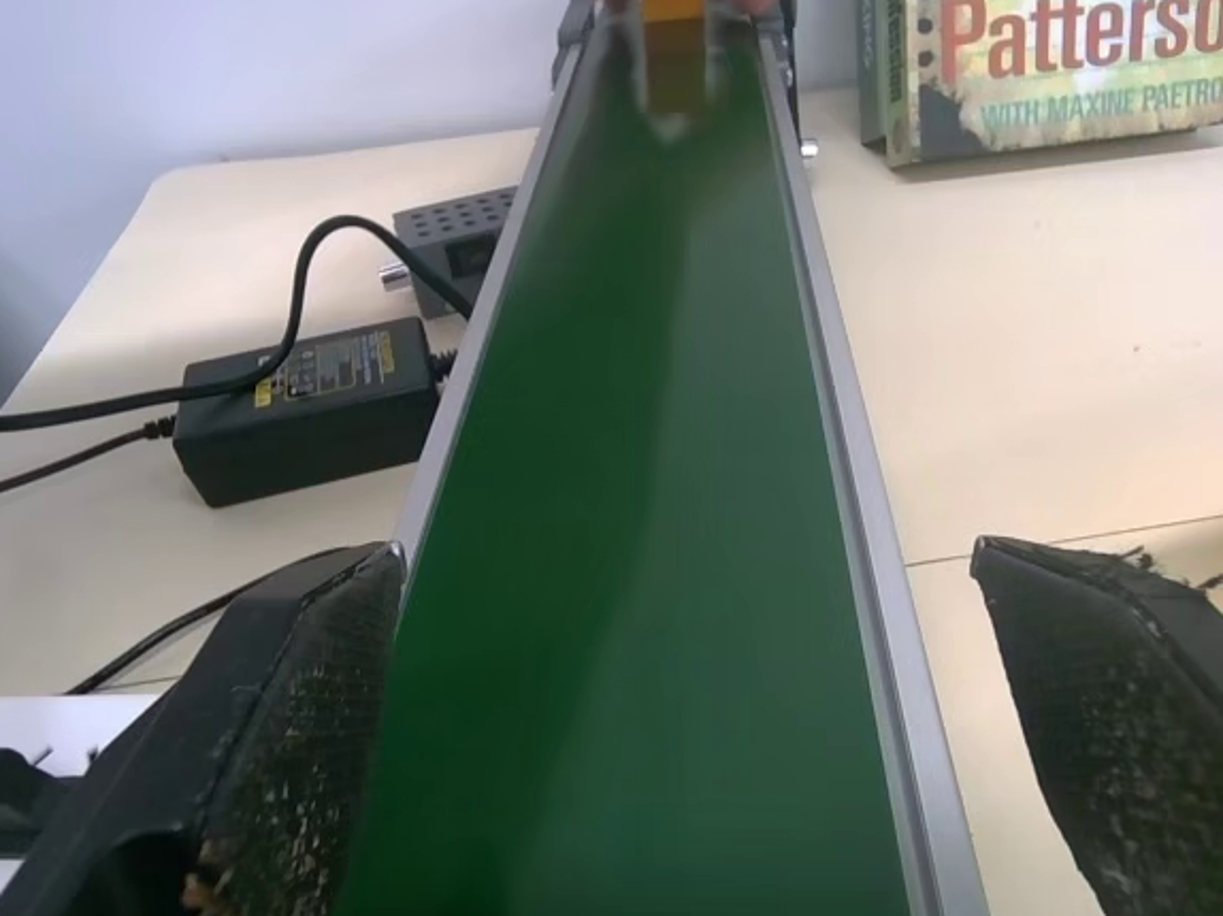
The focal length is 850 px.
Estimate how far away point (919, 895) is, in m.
0.103
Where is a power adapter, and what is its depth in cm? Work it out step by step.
Location: (346, 412)
Endpoints: (173, 445), (436, 382)
Apparent span = sqrt((436 - 173)^2 + (445 - 382)^2) = 270 px
Actual span: about 9.2 cm
Depth = focal length * actual span / apparent span = 850 * 9.2 / 270 = 29.0 cm
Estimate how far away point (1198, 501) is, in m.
0.266
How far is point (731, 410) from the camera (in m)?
0.179
